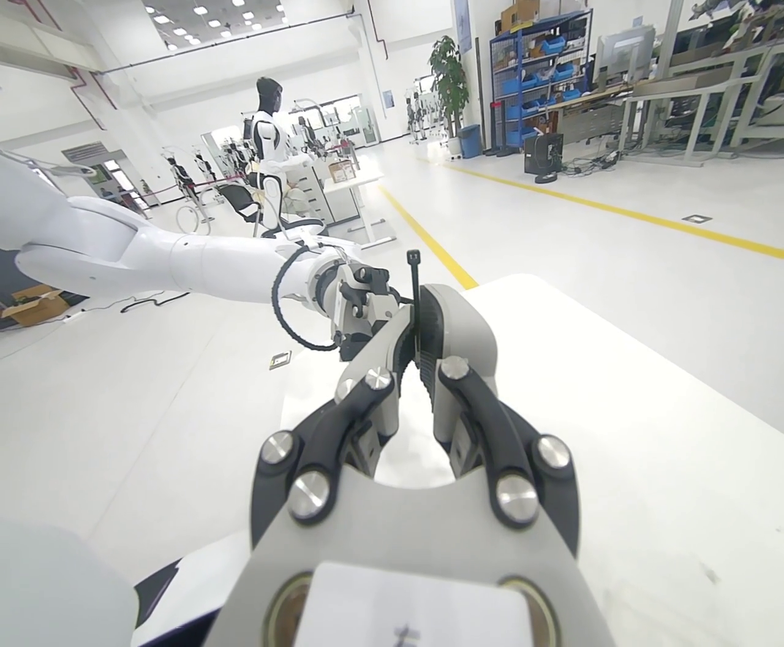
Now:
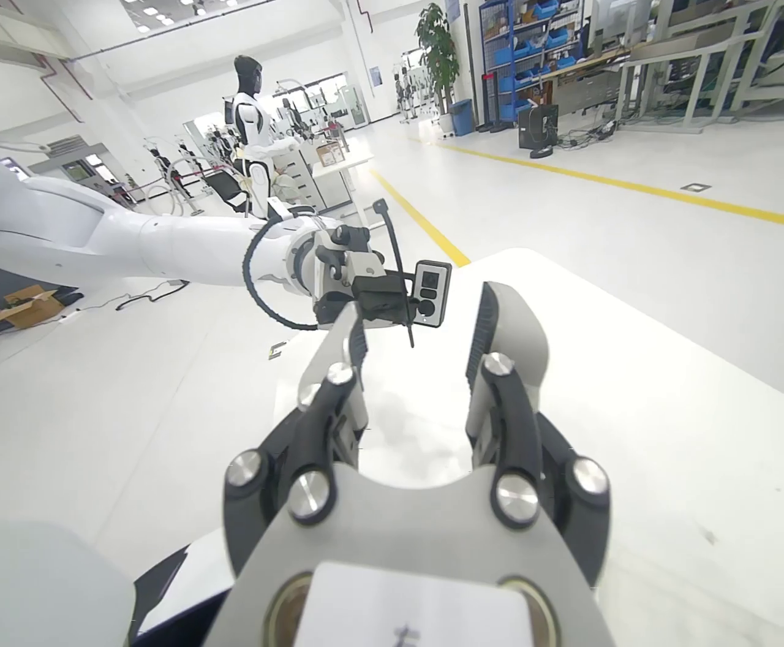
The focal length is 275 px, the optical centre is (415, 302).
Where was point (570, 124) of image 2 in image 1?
[574, 152]
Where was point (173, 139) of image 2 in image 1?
[190, 149]
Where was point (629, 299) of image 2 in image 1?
[631, 326]
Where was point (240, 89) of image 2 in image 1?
[260, 108]
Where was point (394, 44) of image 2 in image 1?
[408, 70]
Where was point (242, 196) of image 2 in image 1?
[254, 207]
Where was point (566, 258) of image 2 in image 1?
[568, 282]
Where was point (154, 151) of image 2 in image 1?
[171, 159]
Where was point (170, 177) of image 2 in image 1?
[184, 185]
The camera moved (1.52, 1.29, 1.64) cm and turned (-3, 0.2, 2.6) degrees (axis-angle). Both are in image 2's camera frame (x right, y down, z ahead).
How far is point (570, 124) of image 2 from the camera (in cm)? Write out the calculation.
Match in image 1: (574, 152)
Lens distortion: small
With the camera's turn undone = (574, 152) rotated by (3, -0.2, -2.6) degrees = (570, 126)
Shift in y = 126 - 124 = 2 px, too small to triangulate
Depth ≈ 349.4 cm
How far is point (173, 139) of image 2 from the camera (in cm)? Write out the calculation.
Match in image 1: (190, 149)
Lens distortion: small
With the camera's turn undone = (190, 149) rotated by (3, -0.2, -2.6) degrees = (174, 140)
Shift in x = 174 - 173 = 1 px, too small to triangulate
Depth ≈ 511.6 cm
